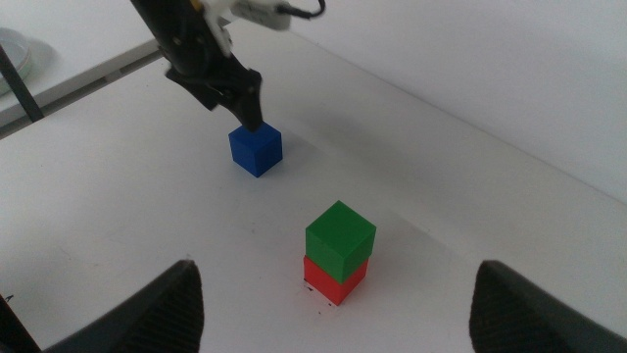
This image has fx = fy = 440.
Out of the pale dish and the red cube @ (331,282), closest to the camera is the red cube.
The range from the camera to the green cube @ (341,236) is 16.6 in.
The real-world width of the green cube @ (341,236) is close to 2.7 in.
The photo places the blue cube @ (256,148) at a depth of 22.1 in.
